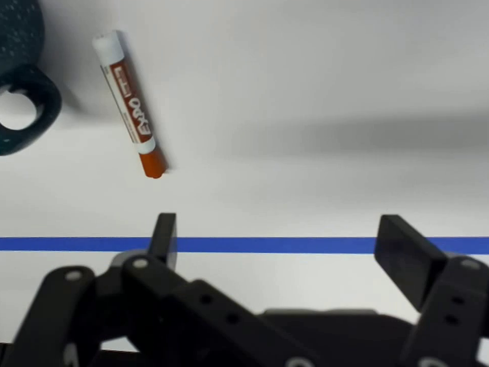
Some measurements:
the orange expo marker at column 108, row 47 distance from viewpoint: 252 mm
